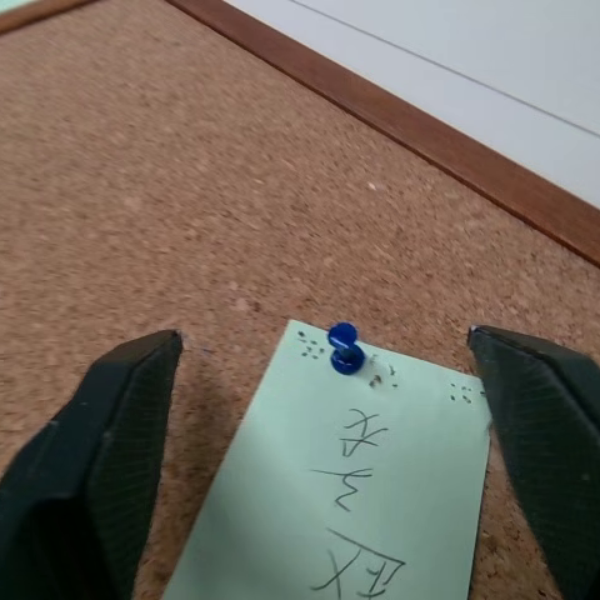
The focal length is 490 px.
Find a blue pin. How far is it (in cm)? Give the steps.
Pixel: (345, 349)
Opposite edges: (337, 323), (352, 372)
Apparent size = sqrt((352 - 337)**2 + (372 - 323)**2) = 51 px
True size ~ 1.2 cm
Distance from the camera = focal length * true size / apparent size = 490 * 1.2 / 51 = 11.5 cm
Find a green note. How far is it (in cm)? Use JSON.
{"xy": [353, 501], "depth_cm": 9.7}
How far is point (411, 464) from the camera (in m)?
0.101
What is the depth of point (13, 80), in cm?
19.8
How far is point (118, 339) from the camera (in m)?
0.122
